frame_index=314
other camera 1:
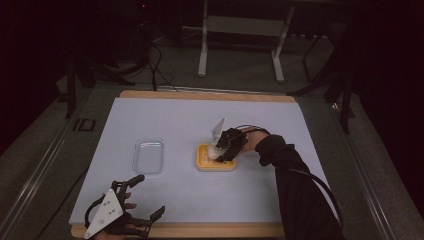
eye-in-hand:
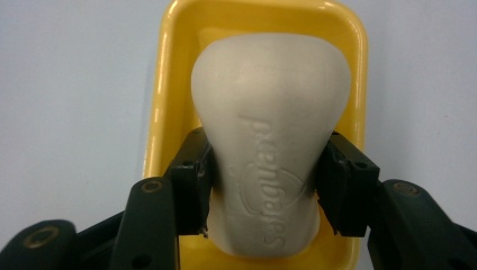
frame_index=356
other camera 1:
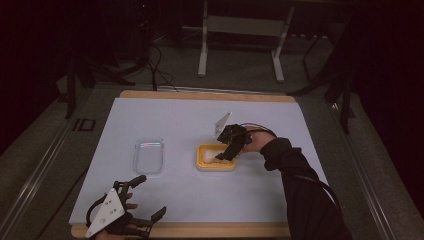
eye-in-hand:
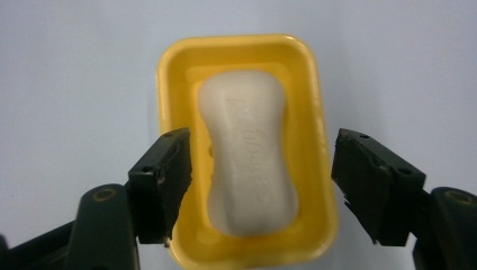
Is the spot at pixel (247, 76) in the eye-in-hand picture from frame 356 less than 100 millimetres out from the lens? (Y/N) N.
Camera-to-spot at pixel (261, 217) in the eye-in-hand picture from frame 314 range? I'd say 74 millimetres.
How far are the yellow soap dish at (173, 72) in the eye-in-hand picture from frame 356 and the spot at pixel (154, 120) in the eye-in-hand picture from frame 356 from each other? ~41 millimetres
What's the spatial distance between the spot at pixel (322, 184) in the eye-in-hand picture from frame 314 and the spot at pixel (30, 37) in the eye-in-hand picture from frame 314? Somewhere around 169 millimetres.
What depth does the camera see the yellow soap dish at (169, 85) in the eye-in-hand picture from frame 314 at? 105 millimetres.
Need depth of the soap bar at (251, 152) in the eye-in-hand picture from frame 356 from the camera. Depth: 126 millimetres.
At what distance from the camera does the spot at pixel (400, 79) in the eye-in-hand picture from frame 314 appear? 146 millimetres from the camera.
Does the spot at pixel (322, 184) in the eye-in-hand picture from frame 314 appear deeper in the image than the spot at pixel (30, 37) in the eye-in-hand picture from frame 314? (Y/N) N.
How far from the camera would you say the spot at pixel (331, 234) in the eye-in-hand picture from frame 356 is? Roughly 130 millimetres.
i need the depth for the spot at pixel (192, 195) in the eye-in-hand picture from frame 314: Looks like 66 millimetres.
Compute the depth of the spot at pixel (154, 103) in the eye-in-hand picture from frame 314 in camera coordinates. That's 103 millimetres.
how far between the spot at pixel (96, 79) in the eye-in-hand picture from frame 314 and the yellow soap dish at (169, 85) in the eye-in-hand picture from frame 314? About 58 millimetres apart.
